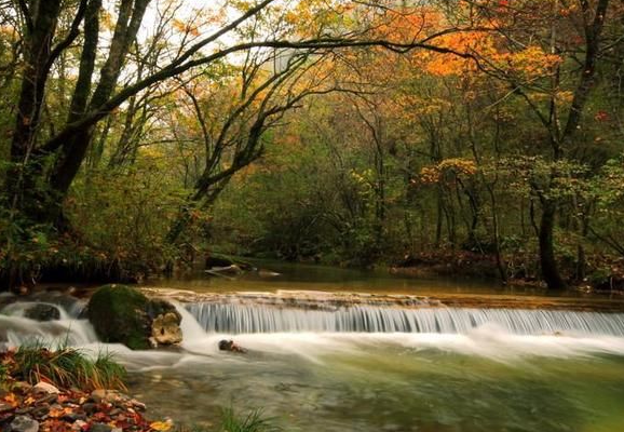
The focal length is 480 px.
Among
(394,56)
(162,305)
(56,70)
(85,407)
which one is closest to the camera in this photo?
(85,407)

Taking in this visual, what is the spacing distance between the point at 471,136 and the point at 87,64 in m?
14.6

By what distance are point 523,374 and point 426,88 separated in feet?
52.7

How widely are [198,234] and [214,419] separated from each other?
1288cm

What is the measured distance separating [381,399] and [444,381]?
1.52 meters

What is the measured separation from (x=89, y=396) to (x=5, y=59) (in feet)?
29.0

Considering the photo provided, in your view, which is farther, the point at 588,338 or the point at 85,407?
the point at 588,338

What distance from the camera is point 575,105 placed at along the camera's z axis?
15.1m

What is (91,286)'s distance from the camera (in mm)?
10787

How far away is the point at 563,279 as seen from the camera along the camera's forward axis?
16767mm

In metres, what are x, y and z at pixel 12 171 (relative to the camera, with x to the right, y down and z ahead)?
(-5.75, -0.86, 9.15)

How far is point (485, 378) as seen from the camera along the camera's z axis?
308 inches

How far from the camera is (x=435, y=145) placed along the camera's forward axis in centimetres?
2396

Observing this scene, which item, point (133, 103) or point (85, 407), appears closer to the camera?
point (85, 407)

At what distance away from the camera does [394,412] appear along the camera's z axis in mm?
5969

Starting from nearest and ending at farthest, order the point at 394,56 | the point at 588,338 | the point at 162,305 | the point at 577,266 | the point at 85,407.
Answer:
the point at 85,407, the point at 162,305, the point at 588,338, the point at 577,266, the point at 394,56

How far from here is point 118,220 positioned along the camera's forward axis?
11.5 meters

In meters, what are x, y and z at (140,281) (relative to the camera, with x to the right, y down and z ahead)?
(-4.58, 1.75, 12.80)

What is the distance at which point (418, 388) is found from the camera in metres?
7.07

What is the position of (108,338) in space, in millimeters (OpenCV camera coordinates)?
(-3504, 2110, 8206)

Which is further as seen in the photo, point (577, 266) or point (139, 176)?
point (577, 266)

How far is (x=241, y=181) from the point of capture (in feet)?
105

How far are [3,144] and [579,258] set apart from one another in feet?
57.1
